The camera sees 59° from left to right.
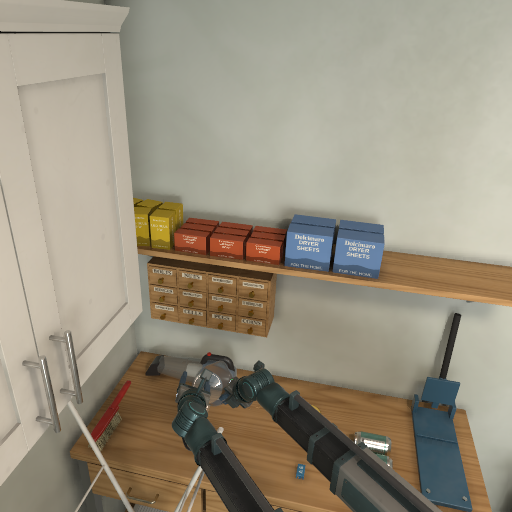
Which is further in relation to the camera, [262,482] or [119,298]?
[262,482]

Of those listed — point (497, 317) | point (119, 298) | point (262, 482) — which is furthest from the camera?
point (497, 317)

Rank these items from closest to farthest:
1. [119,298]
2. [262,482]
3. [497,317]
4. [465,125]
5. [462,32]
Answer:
[119,298] < [462,32] < [465,125] < [262,482] < [497,317]

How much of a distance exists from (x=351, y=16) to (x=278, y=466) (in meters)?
1.427

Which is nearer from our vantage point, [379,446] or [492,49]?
[492,49]

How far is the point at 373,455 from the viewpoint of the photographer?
923 millimetres

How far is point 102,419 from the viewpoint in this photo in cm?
160.0

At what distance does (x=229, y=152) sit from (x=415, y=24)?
0.675m

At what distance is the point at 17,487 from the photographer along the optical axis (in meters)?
1.330

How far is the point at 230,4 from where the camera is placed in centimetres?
135.7

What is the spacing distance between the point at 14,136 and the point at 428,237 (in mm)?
1278

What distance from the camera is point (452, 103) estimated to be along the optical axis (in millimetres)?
1343

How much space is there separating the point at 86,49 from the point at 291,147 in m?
0.802

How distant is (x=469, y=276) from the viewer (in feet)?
4.714

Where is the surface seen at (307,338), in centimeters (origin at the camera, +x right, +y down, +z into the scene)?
(20.6, 33.0, 181.8)

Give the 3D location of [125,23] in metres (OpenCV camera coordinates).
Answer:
(-0.415, -0.740, 1.445)

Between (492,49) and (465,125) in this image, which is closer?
(492,49)

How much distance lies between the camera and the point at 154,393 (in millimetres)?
1806

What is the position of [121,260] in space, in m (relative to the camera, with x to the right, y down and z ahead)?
(-0.320, 0.011, 1.080)

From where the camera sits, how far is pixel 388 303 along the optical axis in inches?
65.85

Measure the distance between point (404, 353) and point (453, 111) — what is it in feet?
2.949

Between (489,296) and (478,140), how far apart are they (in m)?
0.469

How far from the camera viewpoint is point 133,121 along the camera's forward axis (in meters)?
1.581
